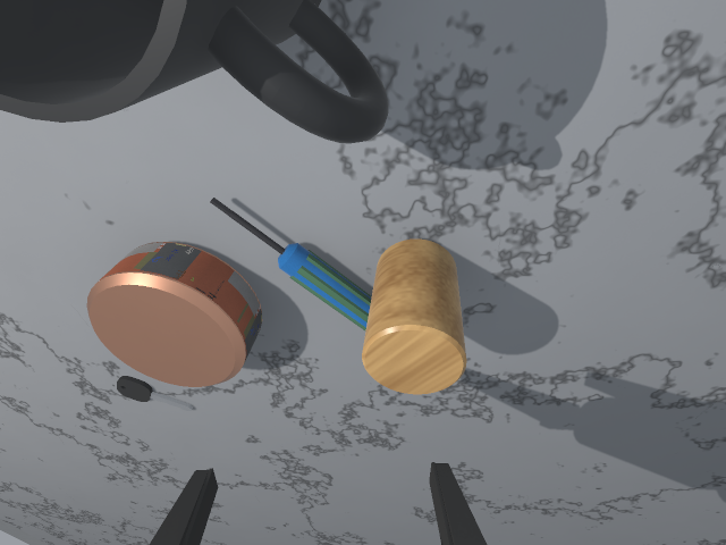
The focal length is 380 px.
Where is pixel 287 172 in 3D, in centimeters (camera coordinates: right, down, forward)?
(-3.4, -4.5, 17.0)

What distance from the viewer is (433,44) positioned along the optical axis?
0.439 feet

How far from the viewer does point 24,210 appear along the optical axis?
0.668 feet

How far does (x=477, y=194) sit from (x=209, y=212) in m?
0.128

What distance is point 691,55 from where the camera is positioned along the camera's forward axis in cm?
12.6

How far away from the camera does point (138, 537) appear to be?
537 millimetres

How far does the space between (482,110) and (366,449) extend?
10.43 inches

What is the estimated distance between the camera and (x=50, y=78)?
75mm

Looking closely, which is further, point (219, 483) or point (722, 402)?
point (219, 483)

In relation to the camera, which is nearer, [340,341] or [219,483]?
[340,341]

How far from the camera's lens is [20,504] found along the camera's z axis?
1.694ft

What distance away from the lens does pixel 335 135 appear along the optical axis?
0.081 meters

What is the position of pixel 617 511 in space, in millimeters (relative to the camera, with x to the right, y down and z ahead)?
(212, 199, 316)

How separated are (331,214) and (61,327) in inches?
8.66

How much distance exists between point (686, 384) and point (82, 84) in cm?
29.8

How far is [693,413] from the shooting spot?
0.232 metres

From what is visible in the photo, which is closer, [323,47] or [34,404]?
[323,47]

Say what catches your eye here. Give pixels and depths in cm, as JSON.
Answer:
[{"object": "cylinder", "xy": [415, 320], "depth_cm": 13.7}, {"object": "screwdriver", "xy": [314, 275], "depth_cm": 18.5}, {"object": "can", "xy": [176, 315], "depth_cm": 18.6}, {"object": "key", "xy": [145, 392], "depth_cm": 29.3}]
